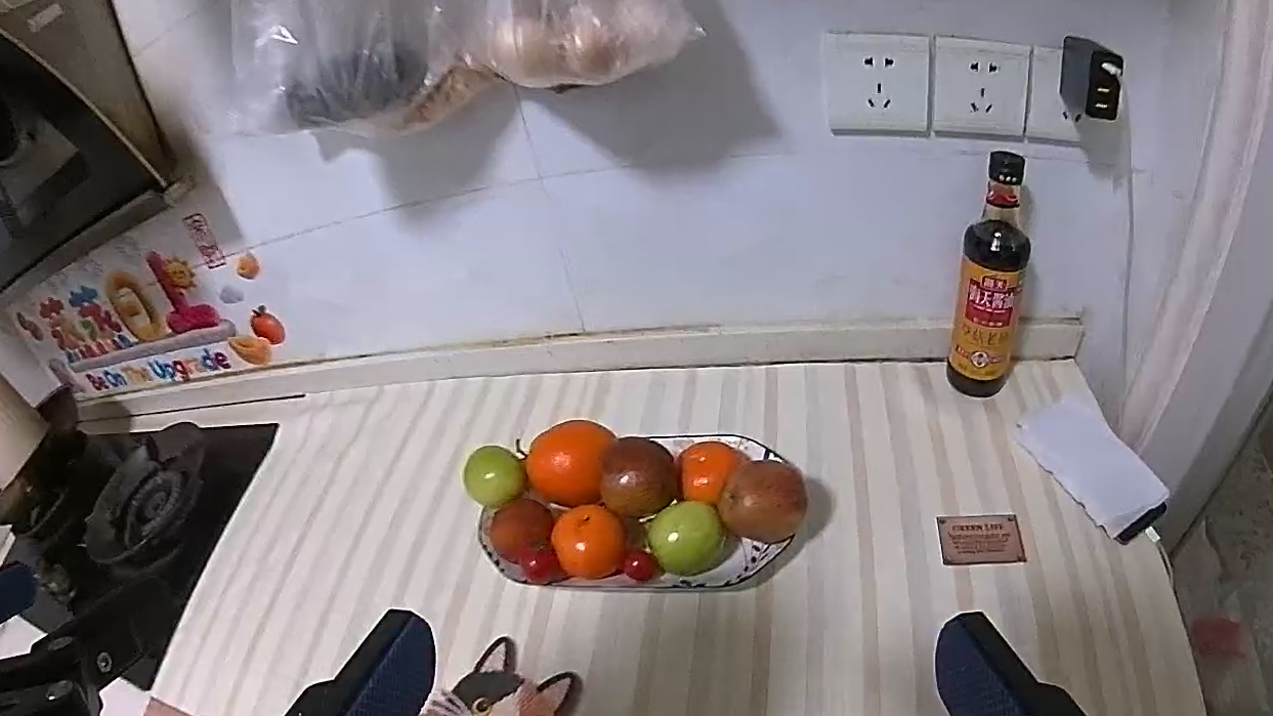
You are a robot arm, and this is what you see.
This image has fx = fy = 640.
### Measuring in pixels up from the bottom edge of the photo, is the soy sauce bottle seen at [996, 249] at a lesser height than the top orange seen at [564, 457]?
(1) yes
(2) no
2

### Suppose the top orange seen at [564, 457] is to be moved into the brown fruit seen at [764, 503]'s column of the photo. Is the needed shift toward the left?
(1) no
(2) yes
1

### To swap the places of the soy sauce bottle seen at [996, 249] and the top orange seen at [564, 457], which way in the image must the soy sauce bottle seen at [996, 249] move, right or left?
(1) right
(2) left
2

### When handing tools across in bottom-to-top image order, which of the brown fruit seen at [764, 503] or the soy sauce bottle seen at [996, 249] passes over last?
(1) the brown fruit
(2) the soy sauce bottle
2

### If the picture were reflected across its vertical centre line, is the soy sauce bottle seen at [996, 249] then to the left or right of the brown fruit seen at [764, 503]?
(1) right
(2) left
2

